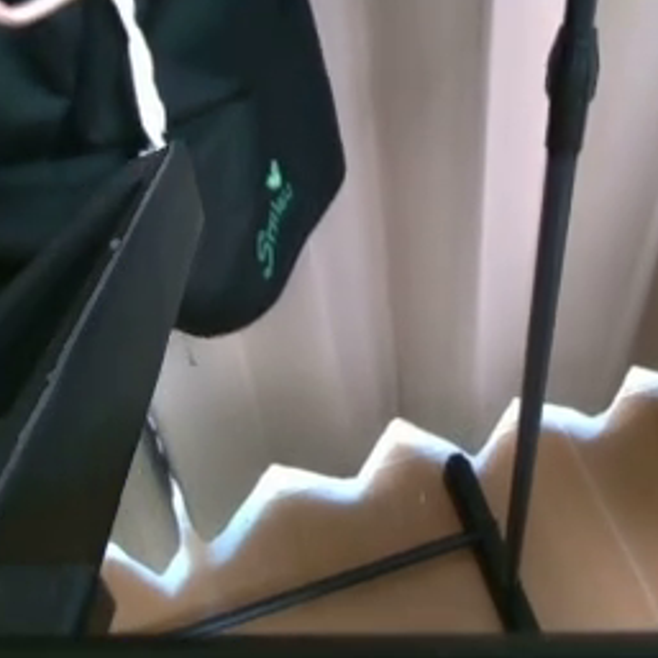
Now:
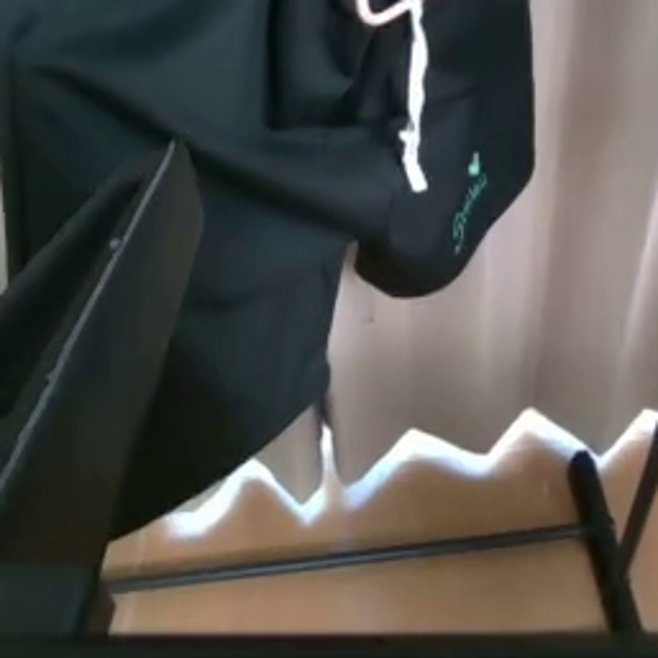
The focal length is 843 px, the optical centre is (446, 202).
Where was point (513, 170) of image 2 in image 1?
[321, 174]
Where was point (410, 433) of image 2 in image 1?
[272, 470]
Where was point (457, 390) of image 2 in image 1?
[314, 412]
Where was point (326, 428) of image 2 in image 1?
[175, 485]
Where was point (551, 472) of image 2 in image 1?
[428, 481]
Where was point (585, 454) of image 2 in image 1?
[458, 456]
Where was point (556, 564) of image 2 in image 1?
[445, 580]
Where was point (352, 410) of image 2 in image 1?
[196, 462]
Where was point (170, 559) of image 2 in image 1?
out of view
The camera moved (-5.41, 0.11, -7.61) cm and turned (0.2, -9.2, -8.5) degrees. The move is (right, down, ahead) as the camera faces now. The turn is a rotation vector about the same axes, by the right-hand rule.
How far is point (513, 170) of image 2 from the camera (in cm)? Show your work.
Match in image 1: (321, 174)
Lens distortion: small
Without the rotation = (321, 174) rotated by (-0.2, 9.2, 8.5) degrees = (462, 169)
Shift in x = 462 - 513 = -51 px
Pixels from centre = 462 - 446 = 16 px
Depth = (focal length · move right - pixels from centre · move ahead) / shift = (843 · (-5.41) - 16 · (-7.61)) / (-51) = (-4560.63 - (-121.76)) / (-51) = -4438.87 / (-51) = 87.0 cm
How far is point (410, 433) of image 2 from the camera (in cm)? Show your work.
Match in image 1: (272, 470)
Lens distortion: small
Without the rotation = (272, 470) rotated by (-0.2, 9.2, 8.5) degrees = (372, 449)
Shift in x = 372 - 410 = -38 px
Pixels from centre = 372 - 446 = -74 px
Depth = (focal length · move right - pixels from centre · move ahead) / shift = (843 · (-5.41) - (-74) · (-7.61)) / (-38) = (-4560.63 - 563.14) / (-38) = -5123.77 / (-38) = 134.8 cm
